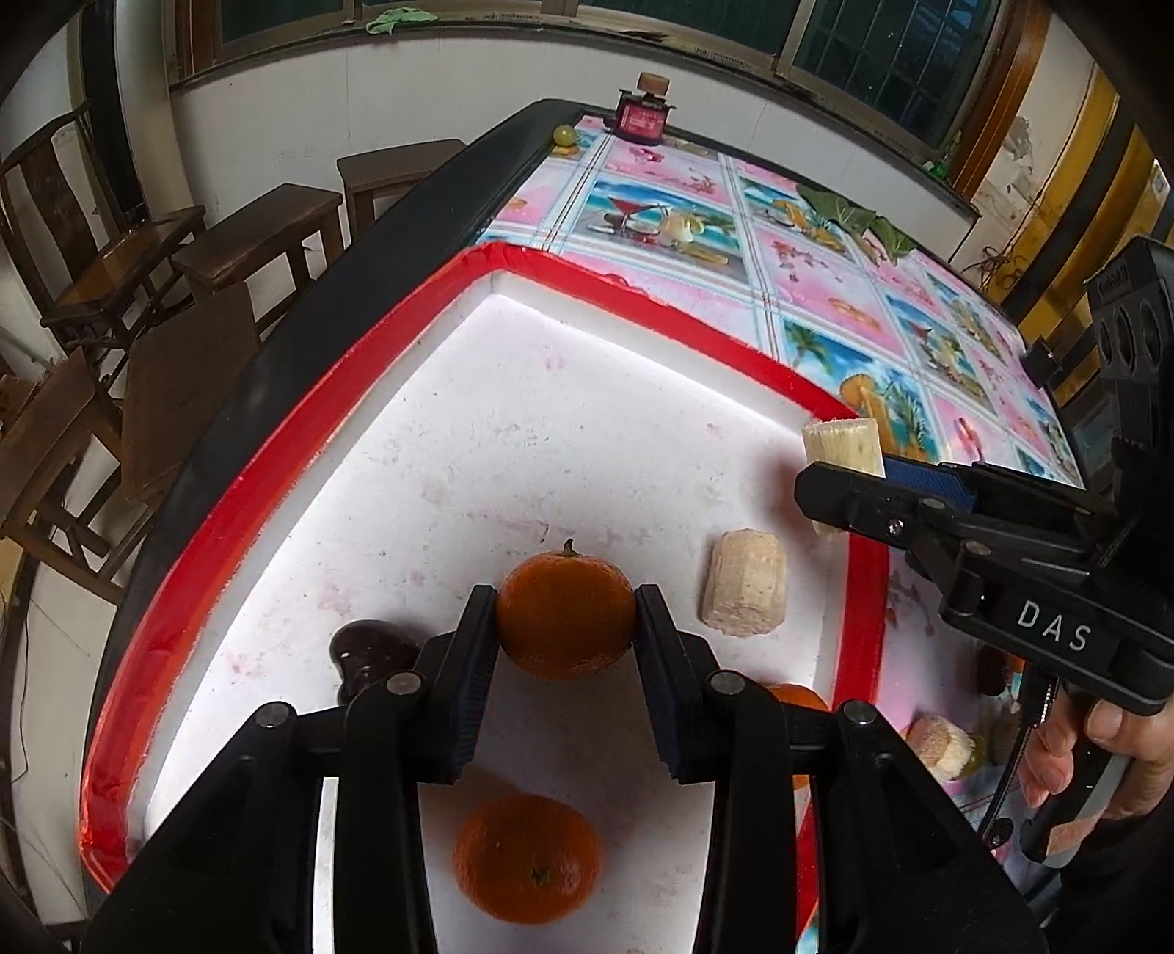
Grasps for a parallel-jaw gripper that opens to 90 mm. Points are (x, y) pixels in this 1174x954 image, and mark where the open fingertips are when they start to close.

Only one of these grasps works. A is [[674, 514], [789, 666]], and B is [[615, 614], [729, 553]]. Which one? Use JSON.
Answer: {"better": "A", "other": "finger_hits_object"}

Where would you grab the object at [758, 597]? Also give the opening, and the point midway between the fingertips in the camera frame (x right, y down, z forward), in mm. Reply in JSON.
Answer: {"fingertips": [[674, 573], [789, 603]], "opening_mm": 47, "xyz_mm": [58, 37, 144]}

